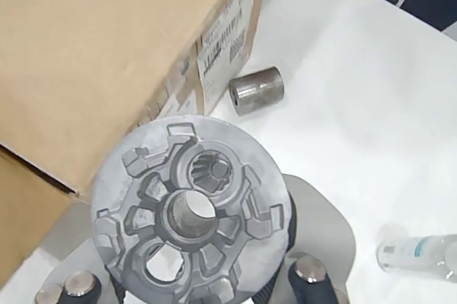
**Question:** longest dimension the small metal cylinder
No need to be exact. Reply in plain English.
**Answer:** The span of the small metal cylinder along its longest direction is 0.06 metres.

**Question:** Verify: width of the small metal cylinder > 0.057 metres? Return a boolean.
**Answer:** False

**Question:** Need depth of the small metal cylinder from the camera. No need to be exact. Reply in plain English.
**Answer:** The small metal cylinder lies at roughly 0.33 metres from the camera.

